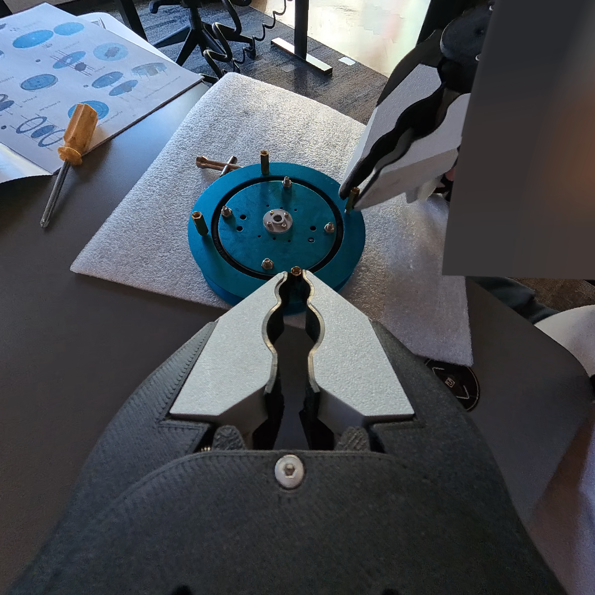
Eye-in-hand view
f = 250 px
[request] In this picture, how far from the camera is pixel (40, 479)?
[reply] approximately 13.1 centimetres
[request] Tell me the distance from the viewpoint to pixel (192, 388).
[reply] approximately 7.1 centimetres
[request] What's the distance from my viewpoint to pixel (552, 385)?
[reply] approximately 15.5 centimetres
[request] What's the z-distance of pixel (92, 180) from the camera?
[reply] approximately 22.8 centimetres
[request] Which sits further from the lens, pixel (446, 376) or pixel (348, 130)?
[reply] pixel (348, 130)
